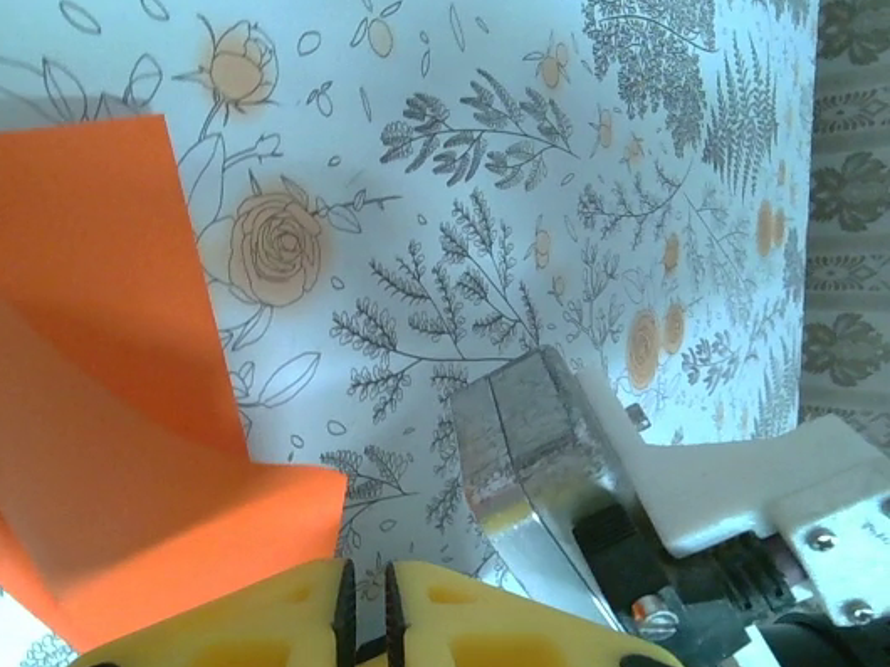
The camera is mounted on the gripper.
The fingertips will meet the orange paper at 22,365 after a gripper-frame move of 2.3 inches to the left, 0.9 inches up and 1.1 inches forward.
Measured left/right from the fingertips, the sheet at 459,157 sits 1.1 inches to the right.
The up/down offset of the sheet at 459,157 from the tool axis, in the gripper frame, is 1.5 inches up.
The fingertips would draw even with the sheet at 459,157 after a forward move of 5.3 inches.
